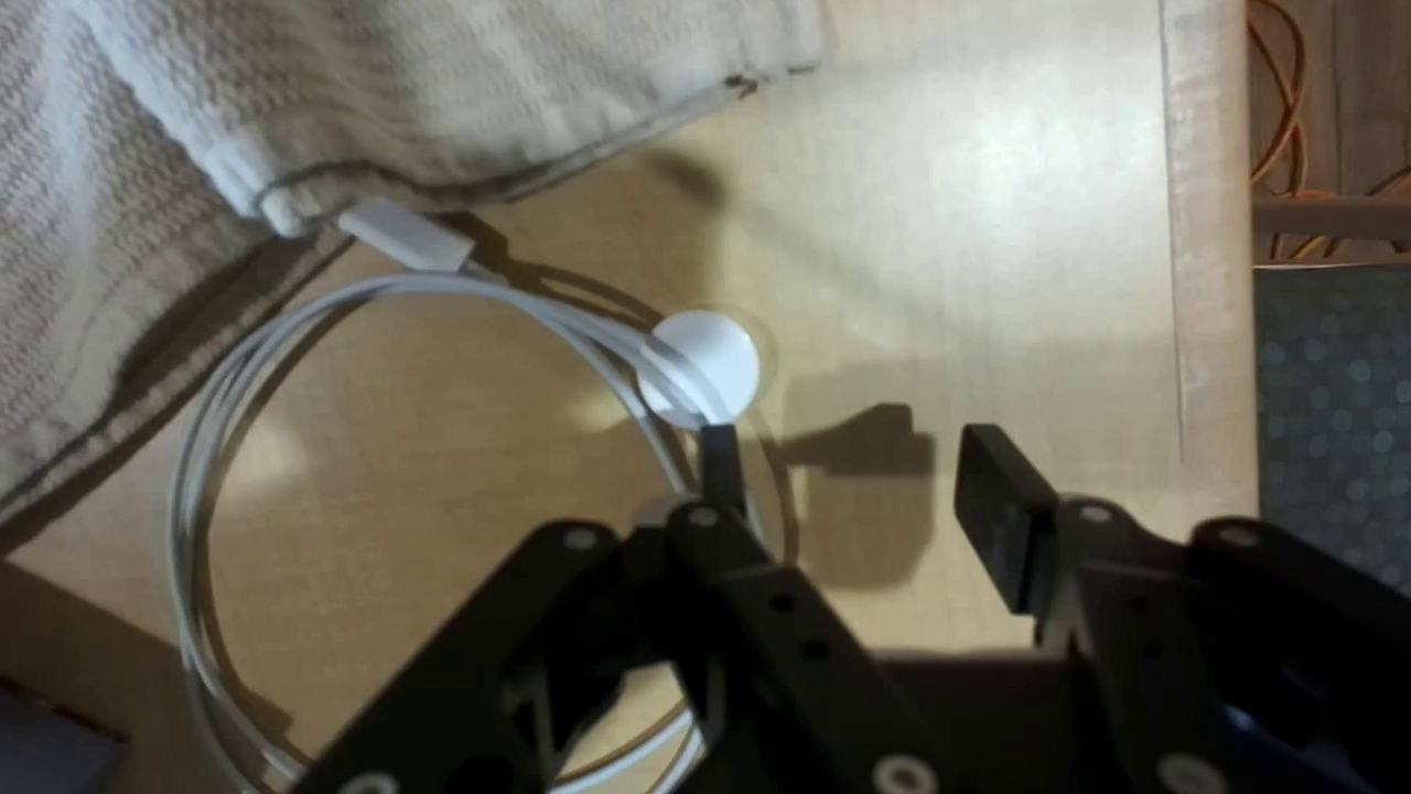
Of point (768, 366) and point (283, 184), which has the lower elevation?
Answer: point (768, 366)
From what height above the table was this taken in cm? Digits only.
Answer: 18.8
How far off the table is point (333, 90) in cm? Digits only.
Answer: 3.4
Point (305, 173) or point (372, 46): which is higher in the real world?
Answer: point (305, 173)
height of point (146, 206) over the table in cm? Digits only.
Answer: 2.1
